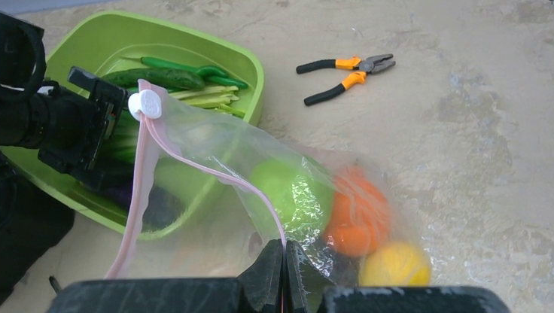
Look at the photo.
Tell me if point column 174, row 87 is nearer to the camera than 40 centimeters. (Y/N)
N

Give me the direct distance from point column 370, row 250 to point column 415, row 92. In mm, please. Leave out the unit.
245

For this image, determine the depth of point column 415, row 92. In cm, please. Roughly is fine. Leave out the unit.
45

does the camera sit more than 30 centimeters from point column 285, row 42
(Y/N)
Y

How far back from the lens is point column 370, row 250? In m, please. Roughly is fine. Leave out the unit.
0.32

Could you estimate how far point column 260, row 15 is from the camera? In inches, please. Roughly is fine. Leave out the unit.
22

